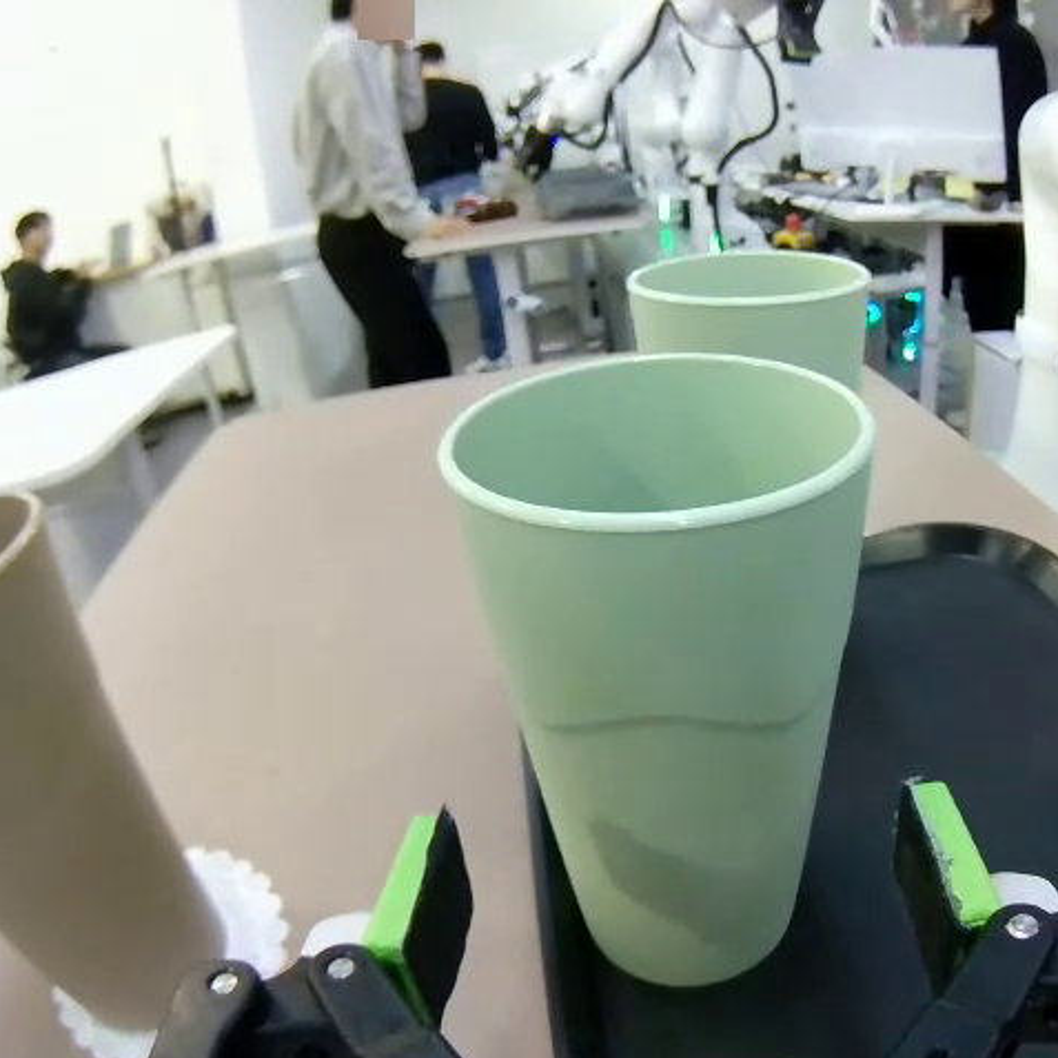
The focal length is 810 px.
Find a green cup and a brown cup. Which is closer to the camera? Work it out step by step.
Green cup: pixel (646, 471), depth ≈ 20.0 cm
Brown cup: pixel (45, 826), depth ≈ 15.4 cm
Compare the depths: 15.4 < 20.0
Closer to the camera: brown cup
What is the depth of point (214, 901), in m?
0.24
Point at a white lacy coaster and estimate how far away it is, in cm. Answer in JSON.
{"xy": [251, 910], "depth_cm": 24.2}
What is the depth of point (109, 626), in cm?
41.2
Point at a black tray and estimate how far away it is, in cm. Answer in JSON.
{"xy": [997, 682], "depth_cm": 31.1}
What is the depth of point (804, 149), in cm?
202.7
